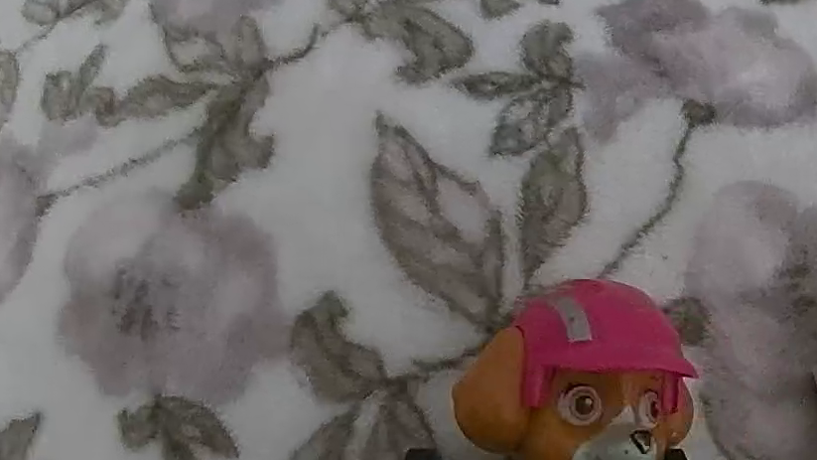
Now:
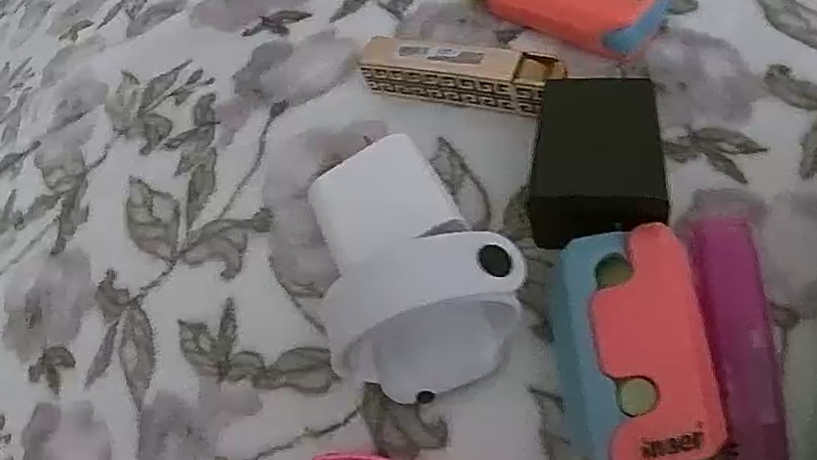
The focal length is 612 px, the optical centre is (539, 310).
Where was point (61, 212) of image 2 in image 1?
[204, 123]
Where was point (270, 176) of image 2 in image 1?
[701, 239]
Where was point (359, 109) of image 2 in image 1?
out of view
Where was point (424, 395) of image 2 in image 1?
out of view
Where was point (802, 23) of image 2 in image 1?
out of view
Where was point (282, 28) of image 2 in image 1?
out of view
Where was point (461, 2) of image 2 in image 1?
out of view
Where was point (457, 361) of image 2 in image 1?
out of view
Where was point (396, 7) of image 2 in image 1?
out of view
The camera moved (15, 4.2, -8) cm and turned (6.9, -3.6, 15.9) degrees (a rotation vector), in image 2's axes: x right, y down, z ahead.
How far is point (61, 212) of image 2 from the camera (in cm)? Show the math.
In image 1: (204, 123)
Lens distortion: too large to triangulate
Estimated depth ≈ 23.7 cm
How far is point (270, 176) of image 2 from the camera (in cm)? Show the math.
In image 1: (701, 239)
Lens distortion: too large to triangulate
Estimated depth ≈ 22.2 cm
